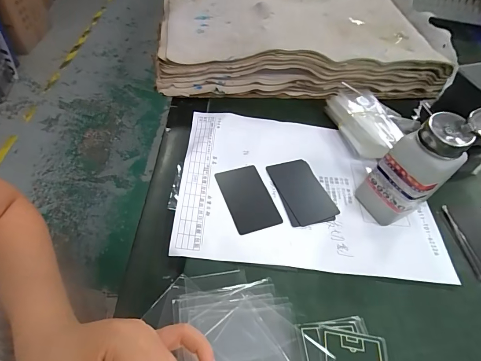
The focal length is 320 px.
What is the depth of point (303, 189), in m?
0.38
